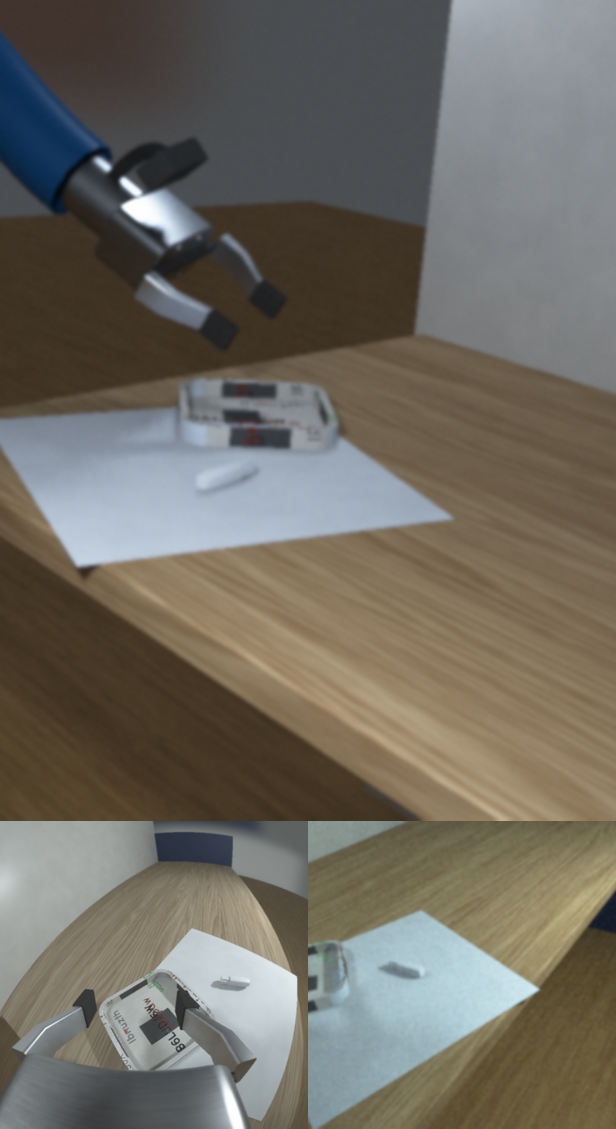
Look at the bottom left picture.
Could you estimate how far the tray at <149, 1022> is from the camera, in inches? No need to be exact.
The depth is 8 inches.
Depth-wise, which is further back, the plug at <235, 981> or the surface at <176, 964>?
I'd go with the surface at <176, 964>.
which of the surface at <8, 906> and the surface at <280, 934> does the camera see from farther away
Probably the surface at <280, 934>.
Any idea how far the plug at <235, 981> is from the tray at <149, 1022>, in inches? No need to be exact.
They're about 6 inches apart.
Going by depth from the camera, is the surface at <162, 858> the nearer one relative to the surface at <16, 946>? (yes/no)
No
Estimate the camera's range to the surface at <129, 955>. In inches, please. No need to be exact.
Depth: 12 inches.
